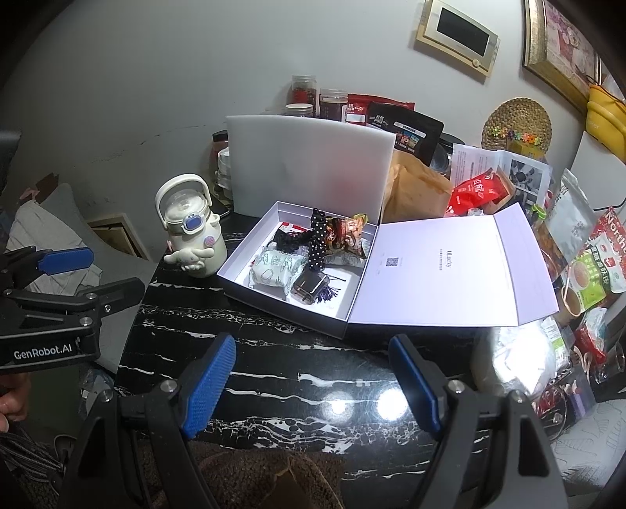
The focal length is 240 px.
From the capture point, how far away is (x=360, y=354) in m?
0.361

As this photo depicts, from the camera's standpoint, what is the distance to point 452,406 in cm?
6.2

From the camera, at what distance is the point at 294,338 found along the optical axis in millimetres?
381

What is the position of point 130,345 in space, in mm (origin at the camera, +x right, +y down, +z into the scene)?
(-349, 145, 348)

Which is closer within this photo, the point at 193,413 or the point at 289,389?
the point at 193,413

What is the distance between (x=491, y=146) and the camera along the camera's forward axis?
438 mm

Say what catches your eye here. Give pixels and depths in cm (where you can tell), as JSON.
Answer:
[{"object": "black polka-dot hair bow", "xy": [318, 243], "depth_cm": 40.8}, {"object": "black marble table", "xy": [282, 352], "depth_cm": 36.4}, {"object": "white cartoon flask", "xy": [192, 234], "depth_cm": 36.4}, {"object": "white foam board", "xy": [308, 156], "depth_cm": 42.1}, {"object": "white plastic bag", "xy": [516, 360]}, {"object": "small dark charger", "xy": [307, 289], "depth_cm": 41.6}]

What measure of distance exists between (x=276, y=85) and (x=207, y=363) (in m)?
0.659

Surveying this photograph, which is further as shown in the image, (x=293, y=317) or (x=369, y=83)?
(x=369, y=83)

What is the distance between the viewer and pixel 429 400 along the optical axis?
6.7 cm

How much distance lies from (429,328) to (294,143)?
389 millimetres

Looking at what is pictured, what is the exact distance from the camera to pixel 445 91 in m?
0.447

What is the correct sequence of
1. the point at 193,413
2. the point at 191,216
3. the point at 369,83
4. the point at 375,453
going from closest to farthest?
the point at 193,413
the point at 375,453
the point at 191,216
the point at 369,83

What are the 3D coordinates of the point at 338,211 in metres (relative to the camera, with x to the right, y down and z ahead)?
(0.055, -0.120, 0.485)

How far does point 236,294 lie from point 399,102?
23.95 inches

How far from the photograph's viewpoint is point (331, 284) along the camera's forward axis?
44.8 cm

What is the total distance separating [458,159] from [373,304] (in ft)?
1.392

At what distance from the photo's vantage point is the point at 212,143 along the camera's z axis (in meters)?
0.605
